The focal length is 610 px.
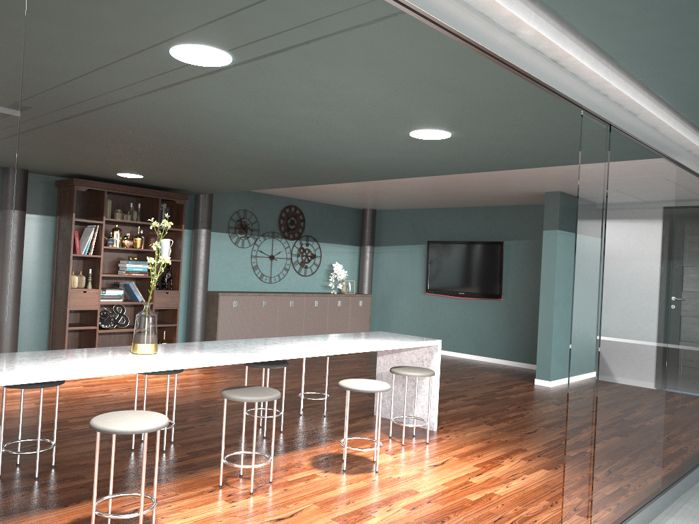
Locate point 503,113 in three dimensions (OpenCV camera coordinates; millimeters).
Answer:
(778, -750, 3059)

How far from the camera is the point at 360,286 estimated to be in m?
10.0

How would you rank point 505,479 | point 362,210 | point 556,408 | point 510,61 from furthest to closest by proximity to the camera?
1. point 362,210
2. point 556,408
3. point 505,479
4. point 510,61

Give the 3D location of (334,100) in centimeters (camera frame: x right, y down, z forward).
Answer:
(-8, -80, 299)

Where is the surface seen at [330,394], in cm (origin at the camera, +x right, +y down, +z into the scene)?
(-18, 127, 581)

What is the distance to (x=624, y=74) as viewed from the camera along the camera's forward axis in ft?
7.95

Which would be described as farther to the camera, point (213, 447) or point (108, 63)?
point (213, 447)

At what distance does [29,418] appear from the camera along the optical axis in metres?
4.37

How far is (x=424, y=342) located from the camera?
178 inches

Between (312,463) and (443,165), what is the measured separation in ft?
7.74

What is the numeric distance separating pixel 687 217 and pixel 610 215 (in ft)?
3.90

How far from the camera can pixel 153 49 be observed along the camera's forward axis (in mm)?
2402

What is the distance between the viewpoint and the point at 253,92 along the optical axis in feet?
9.60

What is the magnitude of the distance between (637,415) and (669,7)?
1.94 meters

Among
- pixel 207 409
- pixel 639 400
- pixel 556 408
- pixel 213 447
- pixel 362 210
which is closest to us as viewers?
pixel 639 400

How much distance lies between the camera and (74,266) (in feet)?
21.8

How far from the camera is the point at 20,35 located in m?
0.89

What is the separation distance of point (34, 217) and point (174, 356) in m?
4.15

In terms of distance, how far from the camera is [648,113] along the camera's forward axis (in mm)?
2694

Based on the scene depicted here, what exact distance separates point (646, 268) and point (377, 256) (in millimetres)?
7184

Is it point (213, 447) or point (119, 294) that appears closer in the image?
point (213, 447)

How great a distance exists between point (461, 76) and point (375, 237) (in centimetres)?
764

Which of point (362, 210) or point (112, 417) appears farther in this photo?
point (362, 210)
